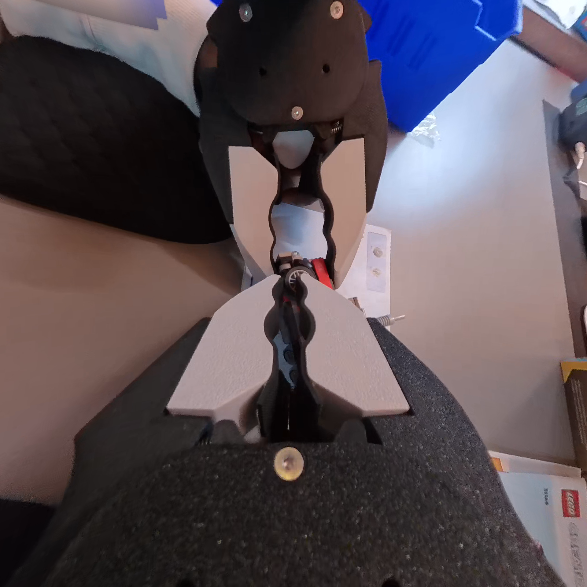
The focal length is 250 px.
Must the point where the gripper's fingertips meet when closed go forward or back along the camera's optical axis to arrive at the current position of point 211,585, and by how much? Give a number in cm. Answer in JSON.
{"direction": "back", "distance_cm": 10.8}

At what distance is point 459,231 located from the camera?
0.26 meters

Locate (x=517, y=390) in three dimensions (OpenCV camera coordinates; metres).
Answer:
(0.208, 0.091, 0.229)

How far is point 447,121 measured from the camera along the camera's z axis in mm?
303

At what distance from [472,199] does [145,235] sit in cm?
33.3

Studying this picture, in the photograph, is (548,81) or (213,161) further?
(548,81)

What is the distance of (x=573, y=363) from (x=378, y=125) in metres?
0.30

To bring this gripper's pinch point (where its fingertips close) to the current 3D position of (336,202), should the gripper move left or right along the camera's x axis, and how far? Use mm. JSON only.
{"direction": "right", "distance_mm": 28}

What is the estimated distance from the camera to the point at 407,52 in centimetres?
20.8

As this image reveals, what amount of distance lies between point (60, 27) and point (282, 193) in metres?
0.17

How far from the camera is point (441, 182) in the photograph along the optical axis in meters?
0.27

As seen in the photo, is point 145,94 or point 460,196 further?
point 460,196

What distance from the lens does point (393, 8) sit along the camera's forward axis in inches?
7.34

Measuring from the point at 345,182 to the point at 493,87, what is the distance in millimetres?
405

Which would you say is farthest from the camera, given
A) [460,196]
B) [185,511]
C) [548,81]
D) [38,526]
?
[548,81]

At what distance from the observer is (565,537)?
201 mm

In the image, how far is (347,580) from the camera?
3.7 centimetres

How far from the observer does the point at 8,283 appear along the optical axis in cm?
14.4

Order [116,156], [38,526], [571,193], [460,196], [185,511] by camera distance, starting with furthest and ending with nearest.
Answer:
1. [571,193]
2. [460,196]
3. [116,156]
4. [38,526]
5. [185,511]

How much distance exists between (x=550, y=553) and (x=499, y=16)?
435mm

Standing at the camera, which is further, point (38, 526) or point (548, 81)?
point (548, 81)

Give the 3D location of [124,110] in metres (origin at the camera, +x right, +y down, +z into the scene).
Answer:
(-0.116, -0.126, 0.170)

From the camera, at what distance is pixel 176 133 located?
17.7cm

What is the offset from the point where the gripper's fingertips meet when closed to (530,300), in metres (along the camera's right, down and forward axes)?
(0.257, 0.016, 0.120)

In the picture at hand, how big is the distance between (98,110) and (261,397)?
216 millimetres

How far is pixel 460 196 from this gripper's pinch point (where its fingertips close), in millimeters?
251

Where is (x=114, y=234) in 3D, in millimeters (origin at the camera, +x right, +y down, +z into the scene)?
(-121, -40, 167)
